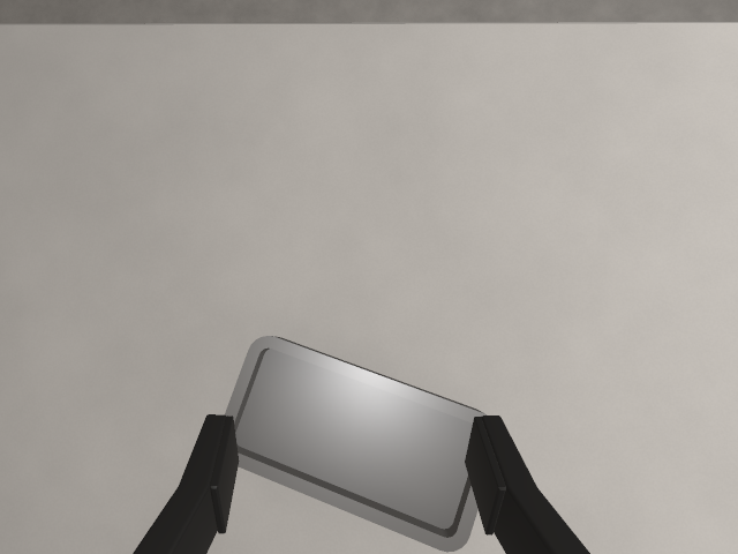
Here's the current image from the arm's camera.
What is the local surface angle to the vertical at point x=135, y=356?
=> 90 deg.
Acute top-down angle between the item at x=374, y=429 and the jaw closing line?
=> 20 deg.
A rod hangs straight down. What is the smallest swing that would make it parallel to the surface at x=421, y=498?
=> 90 deg.
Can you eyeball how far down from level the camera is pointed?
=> 82 deg.
